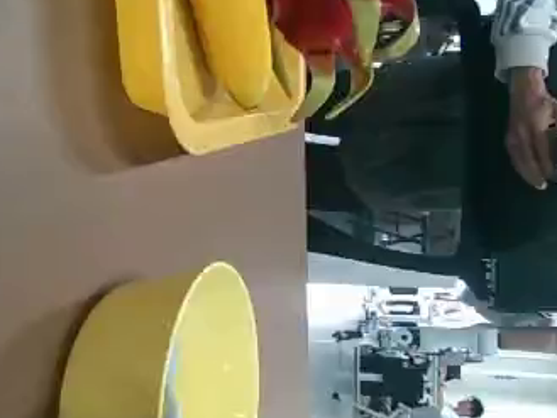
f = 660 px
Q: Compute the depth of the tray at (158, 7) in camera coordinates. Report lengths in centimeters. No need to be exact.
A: 25 centimeters
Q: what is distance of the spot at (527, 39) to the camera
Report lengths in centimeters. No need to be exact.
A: 108 centimeters
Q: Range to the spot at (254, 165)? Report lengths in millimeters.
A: 478 millimeters
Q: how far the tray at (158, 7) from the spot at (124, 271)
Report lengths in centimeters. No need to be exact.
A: 11 centimeters
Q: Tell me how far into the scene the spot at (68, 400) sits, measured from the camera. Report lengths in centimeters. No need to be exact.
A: 22 centimeters
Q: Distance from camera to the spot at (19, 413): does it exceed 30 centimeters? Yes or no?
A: no
